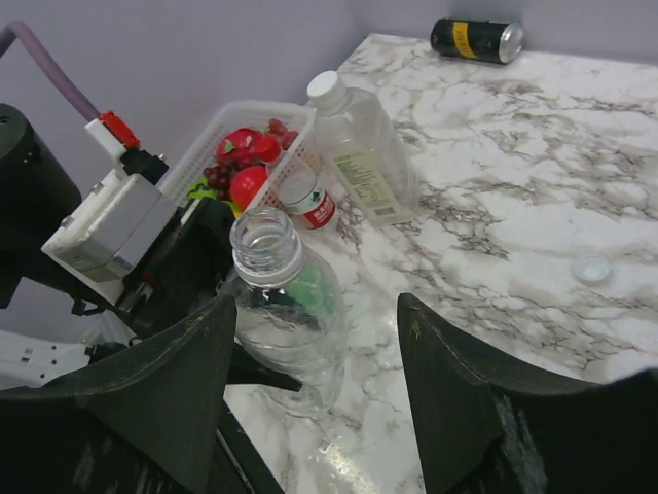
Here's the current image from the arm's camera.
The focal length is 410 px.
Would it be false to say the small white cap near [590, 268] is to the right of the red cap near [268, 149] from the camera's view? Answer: no
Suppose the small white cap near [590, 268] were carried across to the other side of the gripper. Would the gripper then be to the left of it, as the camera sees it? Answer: no
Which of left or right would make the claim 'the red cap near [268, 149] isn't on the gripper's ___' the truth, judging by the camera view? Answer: right
